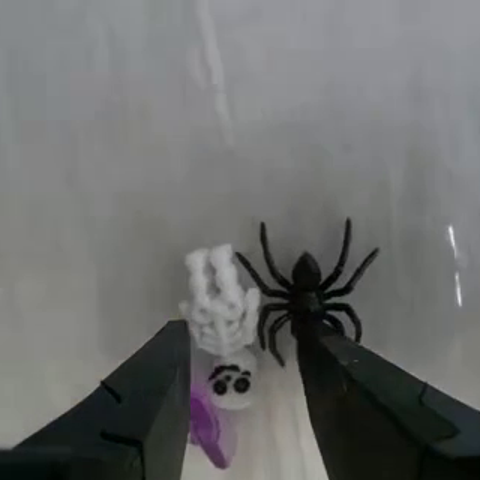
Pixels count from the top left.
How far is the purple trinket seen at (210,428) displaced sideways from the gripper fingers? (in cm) 1.1 to the left
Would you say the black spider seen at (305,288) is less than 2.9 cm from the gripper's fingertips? yes
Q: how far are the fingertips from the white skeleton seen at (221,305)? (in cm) 1.8
